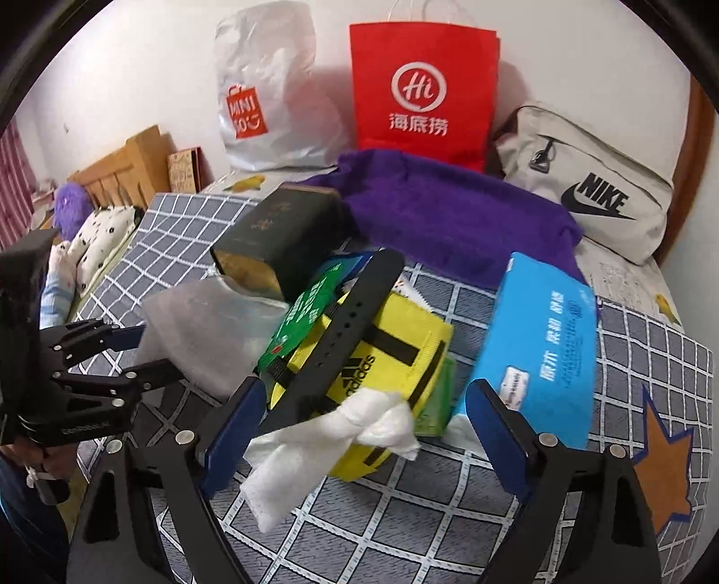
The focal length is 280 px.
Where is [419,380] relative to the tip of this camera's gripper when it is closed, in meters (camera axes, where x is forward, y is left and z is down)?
(0.012, -0.027, 0.003)

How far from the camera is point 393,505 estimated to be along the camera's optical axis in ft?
0.46

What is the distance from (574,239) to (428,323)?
0.28m

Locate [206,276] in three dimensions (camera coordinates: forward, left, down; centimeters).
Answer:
(26.6, 17.3, -3.2)

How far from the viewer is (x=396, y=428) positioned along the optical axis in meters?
0.12

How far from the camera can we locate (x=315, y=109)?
14.61 inches

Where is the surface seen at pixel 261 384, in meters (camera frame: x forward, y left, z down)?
(0.102, 0.041, 0.031)

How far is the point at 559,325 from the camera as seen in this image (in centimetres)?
15.4

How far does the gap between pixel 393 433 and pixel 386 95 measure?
457 mm

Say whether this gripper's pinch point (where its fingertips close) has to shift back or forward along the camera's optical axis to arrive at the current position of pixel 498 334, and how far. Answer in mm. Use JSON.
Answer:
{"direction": "forward", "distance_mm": 28}

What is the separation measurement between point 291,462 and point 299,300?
0.470ft

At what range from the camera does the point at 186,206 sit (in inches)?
14.50

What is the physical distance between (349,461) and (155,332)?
0.15 metres

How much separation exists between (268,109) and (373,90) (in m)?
0.17

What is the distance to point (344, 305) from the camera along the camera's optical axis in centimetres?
15.0

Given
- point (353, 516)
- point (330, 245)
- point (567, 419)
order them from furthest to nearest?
1. point (330, 245)
2. point (353, 516)
3. point (567, 419)

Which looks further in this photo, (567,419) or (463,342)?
(463,342)

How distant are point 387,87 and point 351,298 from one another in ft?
1.28

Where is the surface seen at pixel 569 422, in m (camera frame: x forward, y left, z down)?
(0.114, -0.115, 0.065)

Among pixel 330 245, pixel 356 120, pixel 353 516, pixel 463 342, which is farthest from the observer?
pixel 356 120

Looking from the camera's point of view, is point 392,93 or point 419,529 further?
point 392,93

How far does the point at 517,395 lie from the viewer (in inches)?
5.05

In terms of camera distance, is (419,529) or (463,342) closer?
(419,529)

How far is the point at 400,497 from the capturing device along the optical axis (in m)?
0.14

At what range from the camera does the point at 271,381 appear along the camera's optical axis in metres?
0.15

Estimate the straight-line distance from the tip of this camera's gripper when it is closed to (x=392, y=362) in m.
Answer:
0.02

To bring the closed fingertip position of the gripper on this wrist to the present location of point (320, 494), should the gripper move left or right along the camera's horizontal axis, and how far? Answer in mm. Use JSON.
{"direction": "left", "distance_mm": 30}
